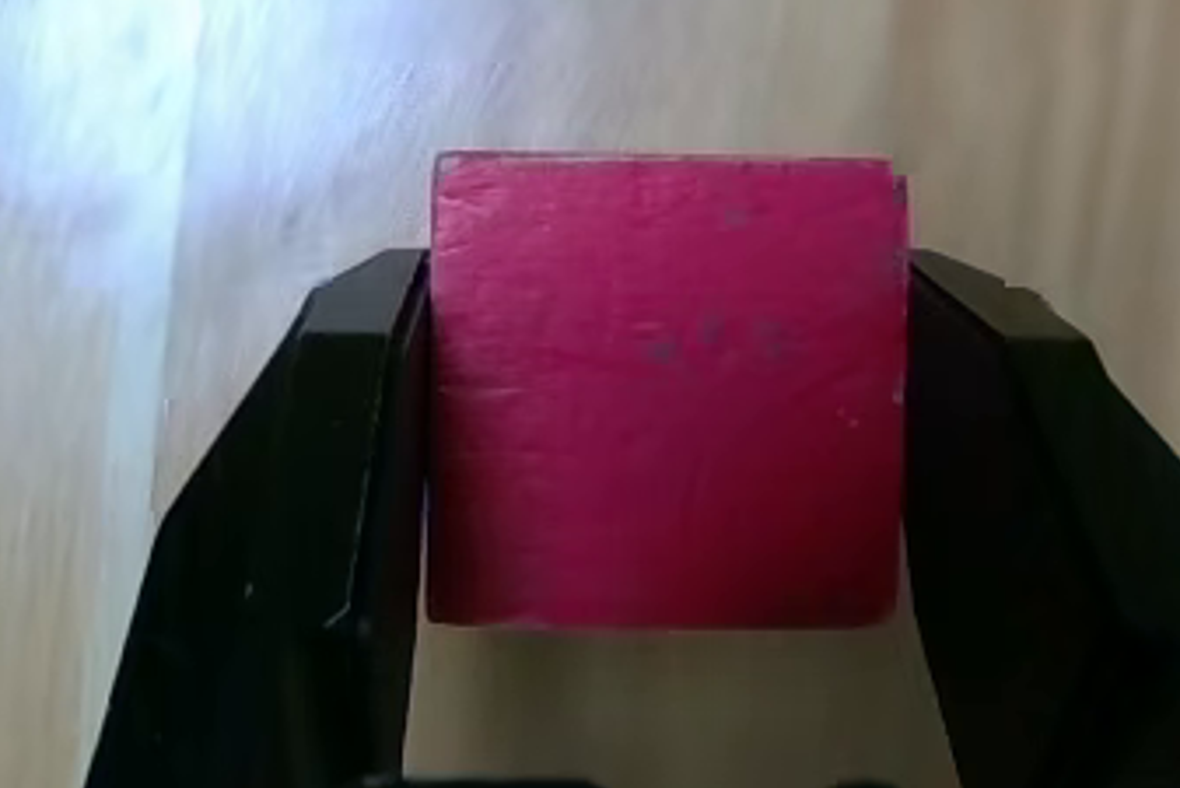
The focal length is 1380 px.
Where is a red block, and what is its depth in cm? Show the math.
Pixel: (670, 334)
Edges: (664, 623), (670, 157)
Span in the image = √((670 - 664)² + (623 - 157)²) = 466 px
Actual span ≈ 4.0 cm
Depth = focal length · actual span / span in the image = 1380 · 4.0 / 466 = 11.8 cm
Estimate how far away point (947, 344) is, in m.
0.114
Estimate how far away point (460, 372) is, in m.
0.119
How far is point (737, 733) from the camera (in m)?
0.157
